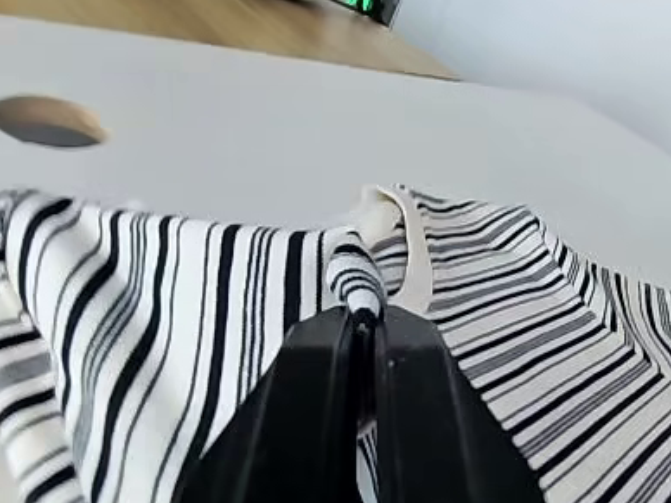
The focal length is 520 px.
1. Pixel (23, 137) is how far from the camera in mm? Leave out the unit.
242
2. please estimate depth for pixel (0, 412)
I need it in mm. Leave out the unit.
137
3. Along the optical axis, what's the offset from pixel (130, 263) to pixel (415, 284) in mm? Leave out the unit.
61
